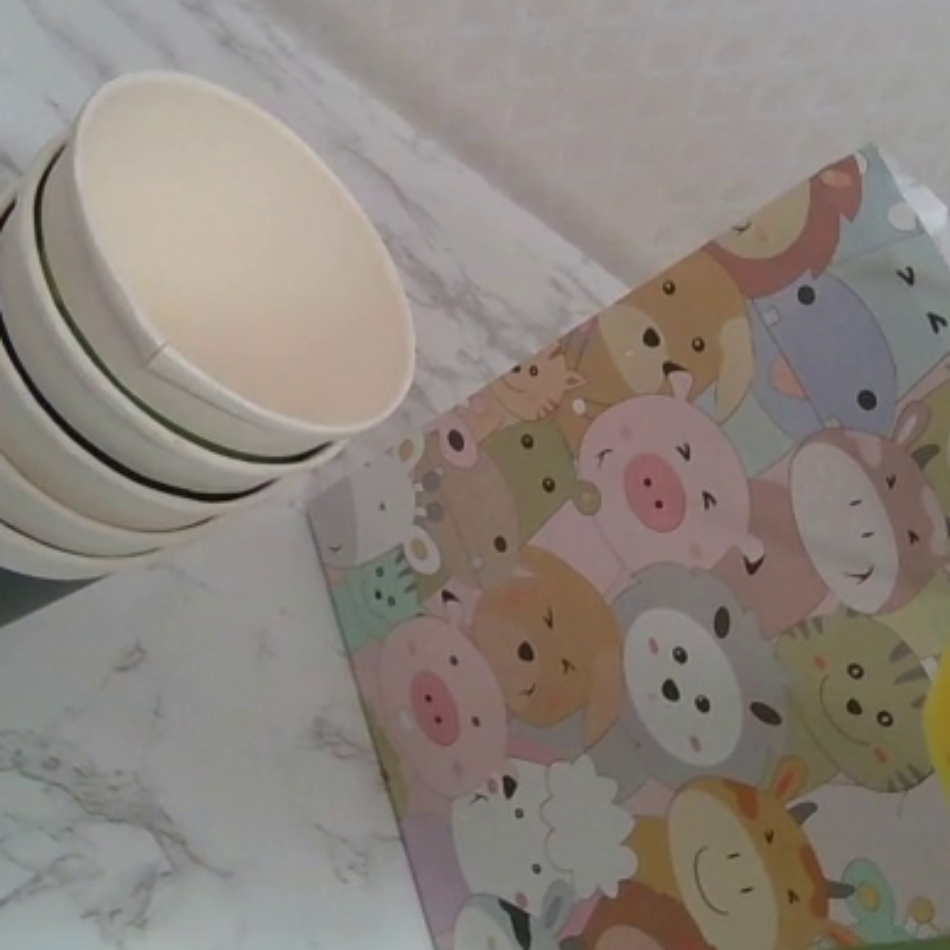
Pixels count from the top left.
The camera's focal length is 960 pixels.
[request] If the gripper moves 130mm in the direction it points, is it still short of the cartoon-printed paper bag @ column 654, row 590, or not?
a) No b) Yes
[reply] b)
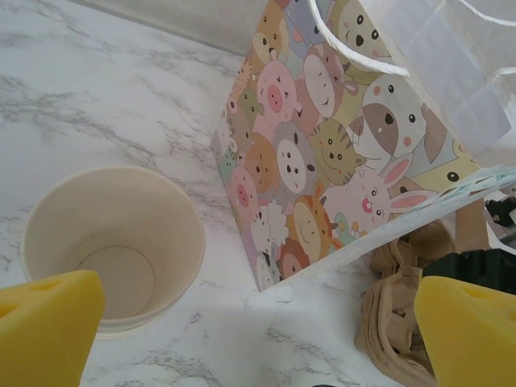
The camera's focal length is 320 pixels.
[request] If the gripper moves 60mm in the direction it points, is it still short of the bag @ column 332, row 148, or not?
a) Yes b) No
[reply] a)
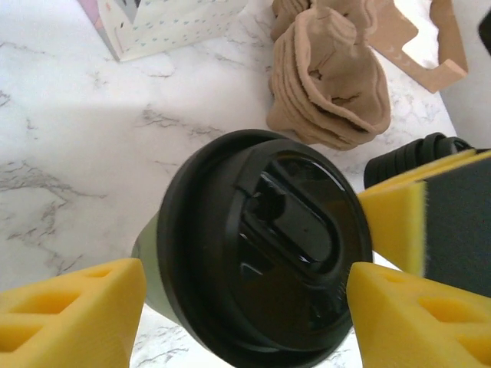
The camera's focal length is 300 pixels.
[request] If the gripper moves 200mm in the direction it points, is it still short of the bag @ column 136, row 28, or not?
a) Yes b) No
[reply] b)
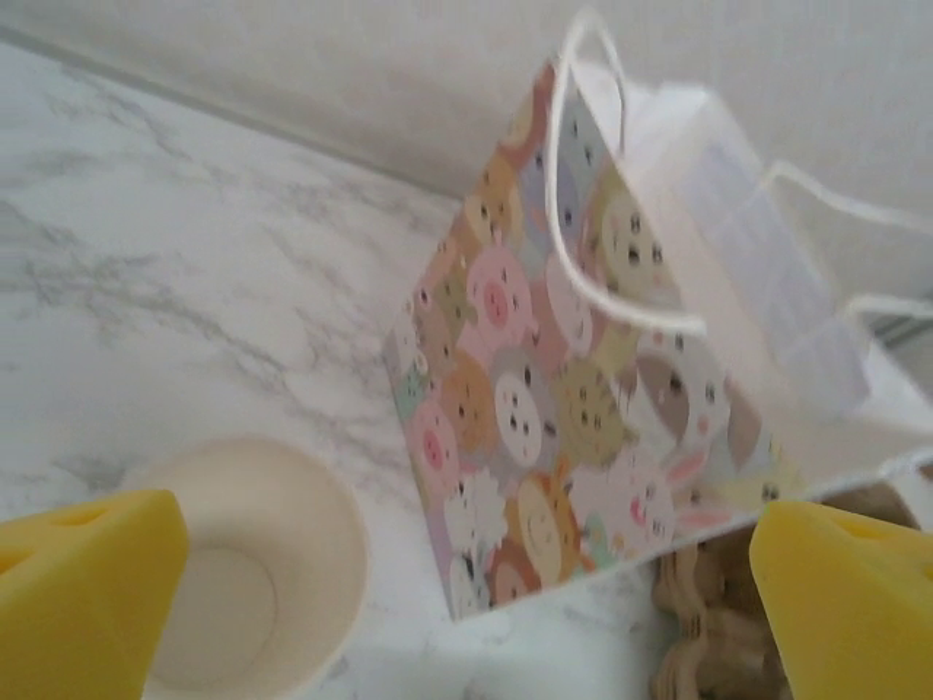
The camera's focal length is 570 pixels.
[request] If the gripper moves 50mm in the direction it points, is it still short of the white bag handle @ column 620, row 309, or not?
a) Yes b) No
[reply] a)
